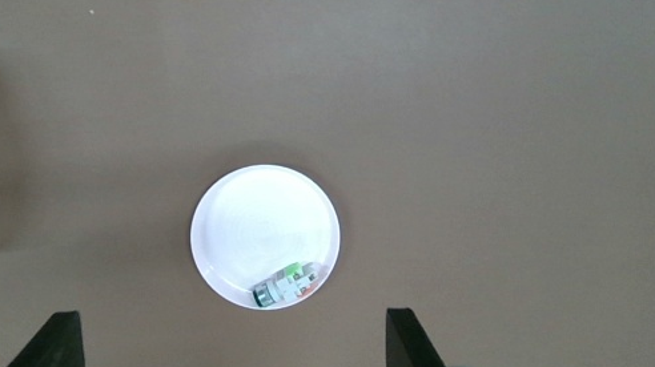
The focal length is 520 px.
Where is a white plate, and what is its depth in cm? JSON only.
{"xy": [266, 217], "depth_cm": 64.6}
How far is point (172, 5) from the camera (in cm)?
62.7
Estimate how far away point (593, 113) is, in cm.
63.9
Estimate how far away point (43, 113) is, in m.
0.639
